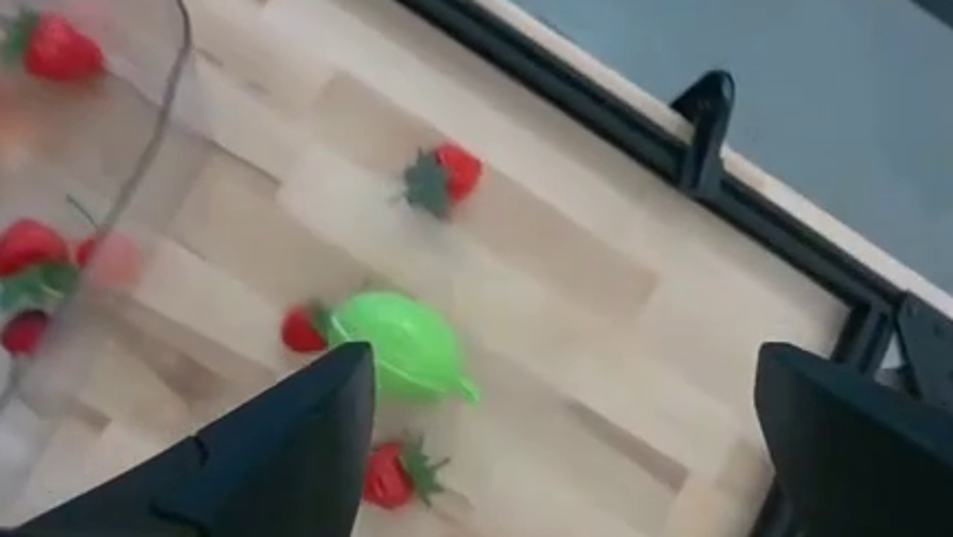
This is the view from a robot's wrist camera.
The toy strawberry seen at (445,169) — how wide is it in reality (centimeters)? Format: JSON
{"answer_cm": 3.4}
